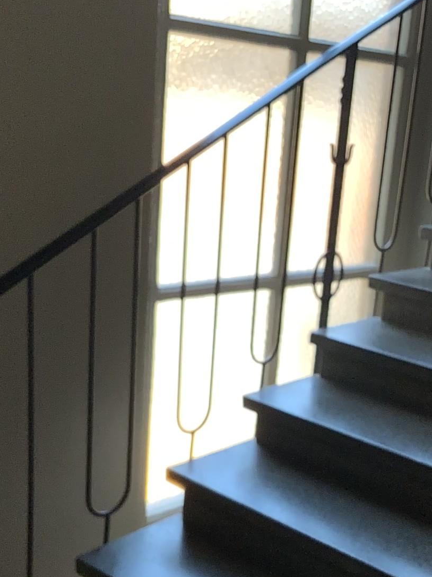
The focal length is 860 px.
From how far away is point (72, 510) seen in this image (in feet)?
8.56

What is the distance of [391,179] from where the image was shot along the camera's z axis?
377 centimetres

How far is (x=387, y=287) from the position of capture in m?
2.98

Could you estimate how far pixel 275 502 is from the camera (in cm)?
229

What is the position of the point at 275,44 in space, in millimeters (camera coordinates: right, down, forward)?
(218, -874, 3146)

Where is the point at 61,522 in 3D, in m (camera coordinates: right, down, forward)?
(-0.47, 0.70, 2.58)

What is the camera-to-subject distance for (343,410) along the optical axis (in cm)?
261

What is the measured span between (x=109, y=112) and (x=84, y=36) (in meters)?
0.21

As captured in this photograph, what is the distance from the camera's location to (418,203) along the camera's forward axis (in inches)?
147

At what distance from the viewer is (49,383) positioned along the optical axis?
247 cm

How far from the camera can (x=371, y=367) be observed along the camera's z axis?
2.69m

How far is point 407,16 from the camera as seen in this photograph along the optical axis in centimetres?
292

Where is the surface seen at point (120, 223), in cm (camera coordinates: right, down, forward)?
(-27, -19, 253)
